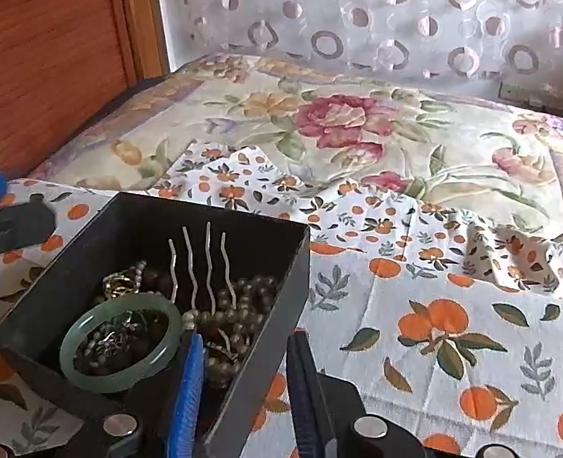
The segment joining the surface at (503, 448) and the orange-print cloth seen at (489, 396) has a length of 15.4 cm.
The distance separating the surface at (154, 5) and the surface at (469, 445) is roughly 237.7 cm.
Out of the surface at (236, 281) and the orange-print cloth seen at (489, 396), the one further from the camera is the surface at (236, 281).
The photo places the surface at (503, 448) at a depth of 6.8 cm.
